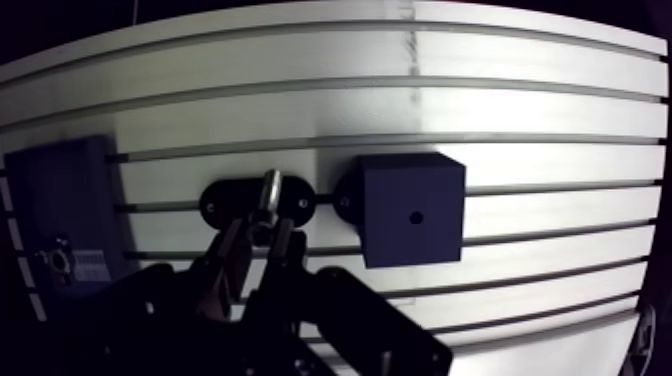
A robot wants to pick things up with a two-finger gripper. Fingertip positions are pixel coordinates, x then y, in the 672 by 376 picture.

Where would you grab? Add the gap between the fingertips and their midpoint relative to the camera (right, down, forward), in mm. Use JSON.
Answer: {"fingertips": [[88, 204], [132, 205]], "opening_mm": 54, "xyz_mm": [-217, 6, 329]}

